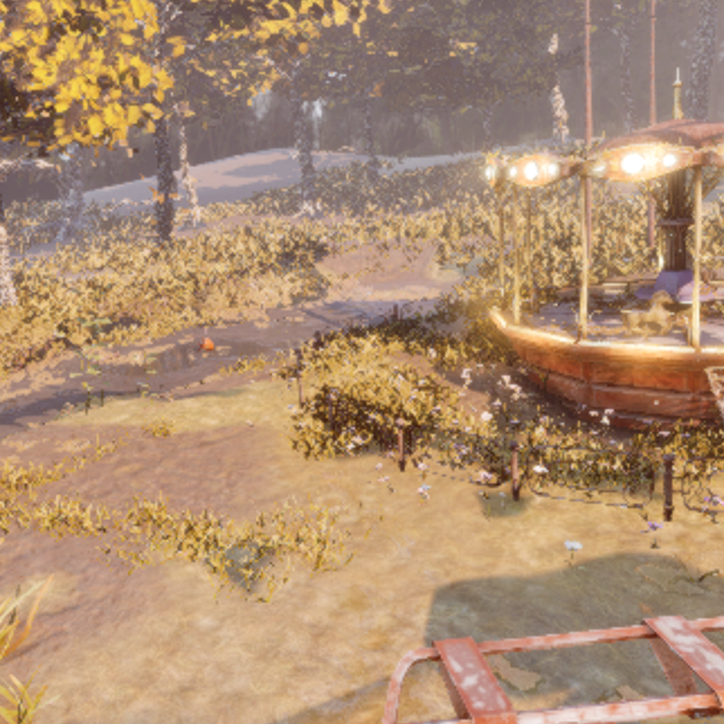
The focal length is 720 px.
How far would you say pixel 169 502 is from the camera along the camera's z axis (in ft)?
39.4

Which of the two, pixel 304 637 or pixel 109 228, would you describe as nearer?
pixel 304 637

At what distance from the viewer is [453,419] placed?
1522 centimetres

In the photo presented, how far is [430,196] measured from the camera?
204 ft

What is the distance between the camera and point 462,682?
1.69m

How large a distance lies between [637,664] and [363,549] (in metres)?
3.56

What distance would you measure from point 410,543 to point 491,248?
24.4 m

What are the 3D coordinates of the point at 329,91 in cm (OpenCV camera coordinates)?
(-328, -2538, 6619)

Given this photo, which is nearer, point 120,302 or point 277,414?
point 277,414

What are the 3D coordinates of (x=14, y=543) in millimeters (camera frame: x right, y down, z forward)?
(-5440, 2841, 10645)

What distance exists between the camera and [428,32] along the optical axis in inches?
2113

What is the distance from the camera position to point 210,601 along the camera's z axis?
9.34 metres

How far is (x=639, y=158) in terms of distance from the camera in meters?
14.1

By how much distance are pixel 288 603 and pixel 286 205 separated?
6284 cm

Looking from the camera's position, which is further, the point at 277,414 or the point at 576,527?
the point at 277,414

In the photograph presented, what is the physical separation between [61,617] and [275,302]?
78.9 feet

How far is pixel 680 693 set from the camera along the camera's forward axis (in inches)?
73.8

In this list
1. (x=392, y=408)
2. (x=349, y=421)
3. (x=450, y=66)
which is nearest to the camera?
(x=349, y=421)

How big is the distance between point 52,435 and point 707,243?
891 inches

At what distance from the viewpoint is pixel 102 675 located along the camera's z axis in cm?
790

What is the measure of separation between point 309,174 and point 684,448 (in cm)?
5697

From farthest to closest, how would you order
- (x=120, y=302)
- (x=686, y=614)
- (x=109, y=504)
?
(x=120, y=302), (x=109, y=504), (x=686, y=614)

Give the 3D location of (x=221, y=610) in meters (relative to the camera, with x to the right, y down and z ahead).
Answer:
(-1.83, 3.12, 9.17)
